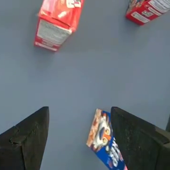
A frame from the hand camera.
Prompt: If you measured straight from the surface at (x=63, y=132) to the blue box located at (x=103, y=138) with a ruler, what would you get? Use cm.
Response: ~7.9cm

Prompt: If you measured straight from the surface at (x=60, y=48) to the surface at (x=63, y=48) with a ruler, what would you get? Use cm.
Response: ~0.6cm

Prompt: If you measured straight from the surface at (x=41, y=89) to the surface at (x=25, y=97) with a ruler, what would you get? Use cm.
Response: ~3.2cm

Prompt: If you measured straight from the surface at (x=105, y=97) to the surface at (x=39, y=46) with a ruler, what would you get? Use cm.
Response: ~15.9cm

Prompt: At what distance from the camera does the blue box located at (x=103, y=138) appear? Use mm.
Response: Looks like 240mm.

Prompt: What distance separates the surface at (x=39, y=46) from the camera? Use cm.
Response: 25.6cm from the camera.

